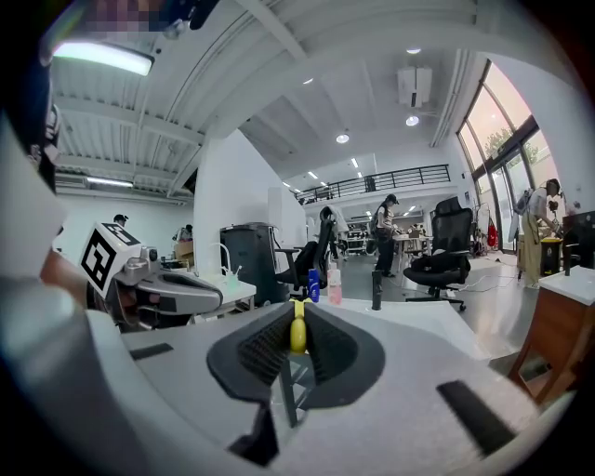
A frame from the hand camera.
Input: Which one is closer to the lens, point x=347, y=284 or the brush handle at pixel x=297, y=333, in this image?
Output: brush handle at pixel x=297, y=333
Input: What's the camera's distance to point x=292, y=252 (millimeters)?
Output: 1322
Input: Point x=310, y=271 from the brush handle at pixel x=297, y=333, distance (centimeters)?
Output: 64.3
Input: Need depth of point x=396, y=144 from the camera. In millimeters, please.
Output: 4510
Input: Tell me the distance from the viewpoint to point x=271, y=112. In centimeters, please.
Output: 396.5
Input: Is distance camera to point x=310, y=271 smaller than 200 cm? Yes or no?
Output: Yes.
